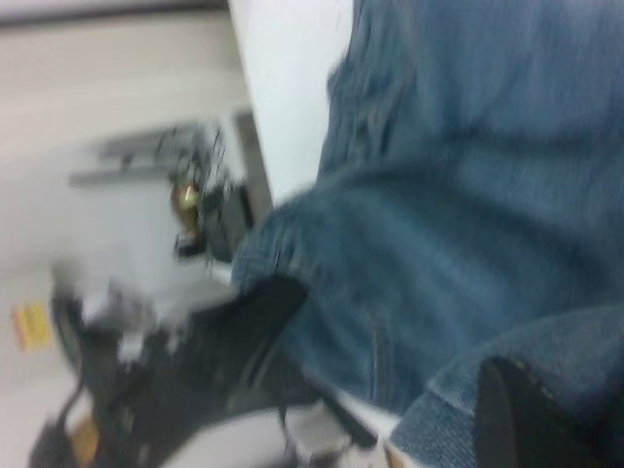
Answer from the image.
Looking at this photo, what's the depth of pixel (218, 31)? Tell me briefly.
Looks like 1026 mm.
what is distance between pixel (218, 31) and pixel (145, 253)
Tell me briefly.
approx 2353 mm
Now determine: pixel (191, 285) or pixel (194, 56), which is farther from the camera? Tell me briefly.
Farther: pixel (191, 285)
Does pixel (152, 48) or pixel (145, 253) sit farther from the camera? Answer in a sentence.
It's pixel (145, 253).
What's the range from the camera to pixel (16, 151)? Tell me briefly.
Depth: 959 mm.
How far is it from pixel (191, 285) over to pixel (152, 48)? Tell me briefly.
Somewhere around 2442 mm.
